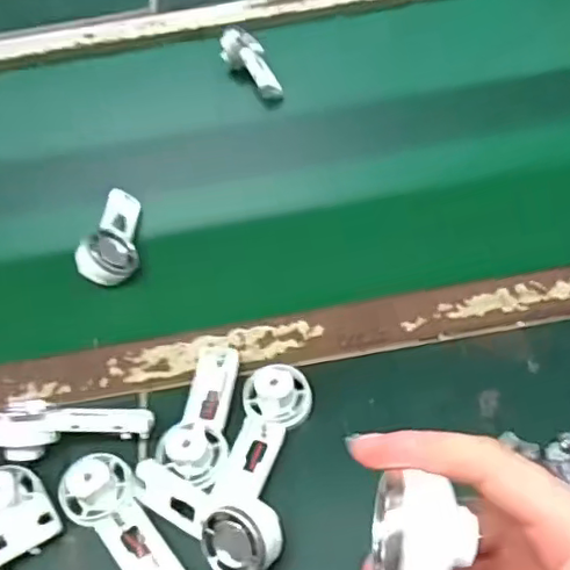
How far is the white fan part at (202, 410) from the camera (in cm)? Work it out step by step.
Opposite edges: (237, 351), (177, 475)
Actual size: about 8.3 cm
Apparent size = sqrt((237 - 177)^2 + (475 - 351)^2) = 138 px
Focal length: about 670 px
Distance from the camera = focal length * actual size / apparent size = 670 * 8.3 / 138 = 40.3 cm
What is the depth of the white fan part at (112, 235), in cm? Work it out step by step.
Opposite edges: (113, 188), (113, 287)
Actual size: about 7.6 cm
Apparent size = 287 - 188 = 99 px
Distance from the camera = focal length * actual size / apparent size = 670 * 7.6 / 99 = 51.4 cm
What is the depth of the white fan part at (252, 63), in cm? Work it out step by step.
Opposite edges: (225, 30), (279, 101)
Actual size: about 8.7 cm
Apparent size = sqrt((279 - 225)^2 + (101 - 30)^2) = 89 px
Distance from the camera = focal length * actual size / apparent size = 670 * 8.7 / 89 = 65.5 cm
